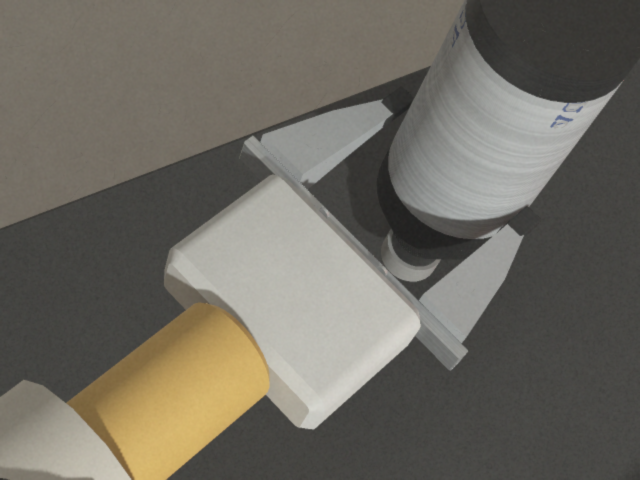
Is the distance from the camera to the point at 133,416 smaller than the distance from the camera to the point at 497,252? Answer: Yes
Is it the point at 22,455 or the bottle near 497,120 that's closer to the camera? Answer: The point at 22,455
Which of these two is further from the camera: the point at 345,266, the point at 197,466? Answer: The point at 197,466
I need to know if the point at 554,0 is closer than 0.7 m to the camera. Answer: Yes
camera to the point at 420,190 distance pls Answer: Approx. 0.543 m
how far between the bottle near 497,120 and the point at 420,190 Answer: Approx. 0.070 m
